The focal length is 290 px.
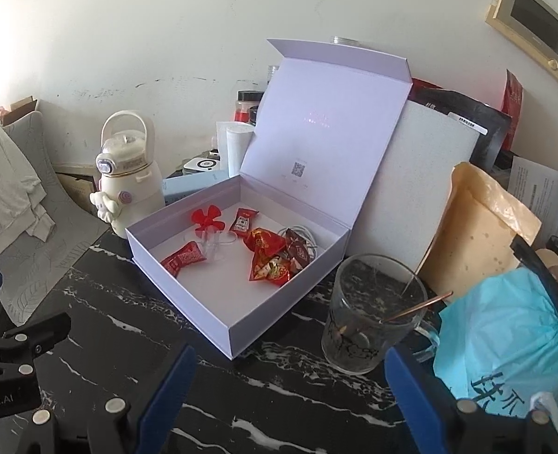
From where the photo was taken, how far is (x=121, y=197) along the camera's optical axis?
35.3 centimetres

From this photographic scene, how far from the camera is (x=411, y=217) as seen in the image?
0.356m

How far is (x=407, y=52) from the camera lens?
45.2 cm

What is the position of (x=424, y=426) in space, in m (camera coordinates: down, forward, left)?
(0.059, 0.063, -0.044)

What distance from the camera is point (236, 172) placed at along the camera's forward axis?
1.677 feet

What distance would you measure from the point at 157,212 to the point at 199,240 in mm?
78

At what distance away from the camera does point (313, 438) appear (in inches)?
8.48

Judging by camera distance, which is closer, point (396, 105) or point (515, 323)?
point (515, 323)

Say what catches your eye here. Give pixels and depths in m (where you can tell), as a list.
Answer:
- glass cup (373,313)
- cream cartoon bottle (129,173): 0.353 m
- open lilac box (203,308): 0.266 m
- brown pouch (477,234): 0.286 m
- blue bag (524,355): 0.147 m

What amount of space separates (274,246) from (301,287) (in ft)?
0.247

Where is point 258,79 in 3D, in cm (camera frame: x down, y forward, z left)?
(-33.5, 58.5, 4.8)

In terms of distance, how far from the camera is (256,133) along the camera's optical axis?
0.469 metres

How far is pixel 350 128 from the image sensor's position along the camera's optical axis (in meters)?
0.376

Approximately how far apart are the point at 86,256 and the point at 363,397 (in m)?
0.446

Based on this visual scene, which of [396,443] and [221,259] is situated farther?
[221,259]

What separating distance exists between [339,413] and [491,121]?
0.407 meters

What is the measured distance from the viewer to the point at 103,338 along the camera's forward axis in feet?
0.915

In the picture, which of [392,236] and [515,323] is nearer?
[515,323]
